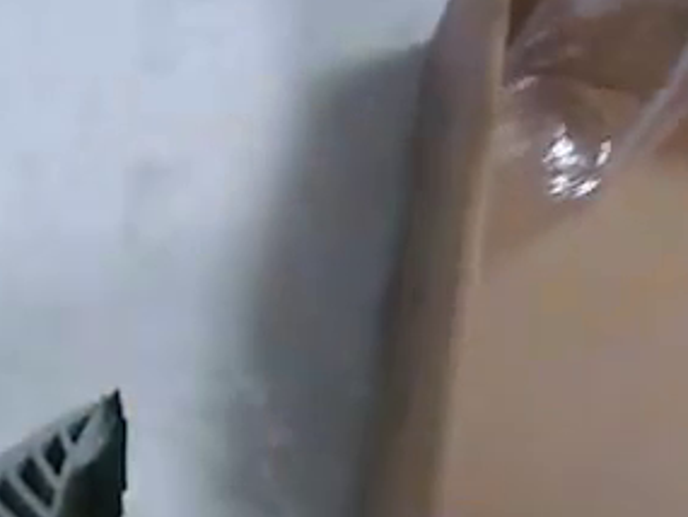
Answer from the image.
Prompt: Guess how far the surface at [170, 8] is from the lens. (in mm) No need to be exact.
Response: about 263 mm

Prompt: For this image, is the surface at [90, 320] less than 400 mm away from the camera?
Response: yes

Prompt: Tell me the distance from the camera to the surface at [611, 266]. (in mm) No need to be exact.
Response: about 265 mm

Prompt: Along the viewing direction, how far away is the surface at [609, 308] (mm)? No need to be exact.
Response: about 261 mm

Prompt: Tell me how far into the scene the surface at [375, 242] sits, measured from the camera. (in mm) No need to be exact.
Response: about 251 mm

Prompt: What's the z-distance of the surface at [503, 312] from the camera (mm)? No need to be exact.
Response: about 255 mm

Prompt: Could you estimate how far the surface at [271, 211] is from the camera (mm)? No need to be exact.
Response: about 248 mm

